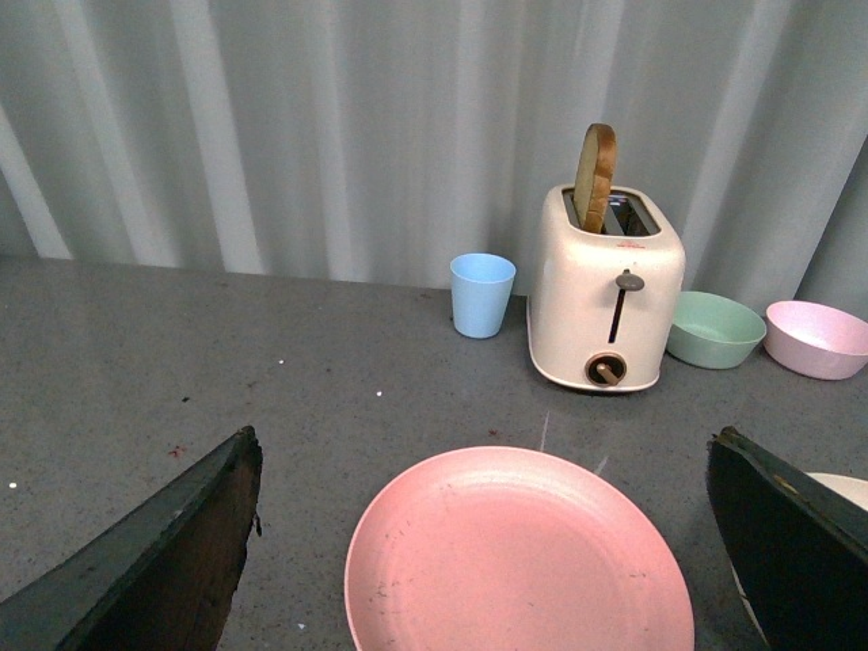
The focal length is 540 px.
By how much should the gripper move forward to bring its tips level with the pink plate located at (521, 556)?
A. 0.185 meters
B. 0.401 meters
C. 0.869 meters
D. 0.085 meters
A
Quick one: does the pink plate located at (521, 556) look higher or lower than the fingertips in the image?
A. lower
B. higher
A
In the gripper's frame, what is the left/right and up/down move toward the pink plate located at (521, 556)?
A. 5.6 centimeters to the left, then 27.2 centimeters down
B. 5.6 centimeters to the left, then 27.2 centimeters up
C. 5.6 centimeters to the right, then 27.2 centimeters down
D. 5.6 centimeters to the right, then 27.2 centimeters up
C
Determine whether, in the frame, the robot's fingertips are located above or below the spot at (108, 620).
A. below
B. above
B
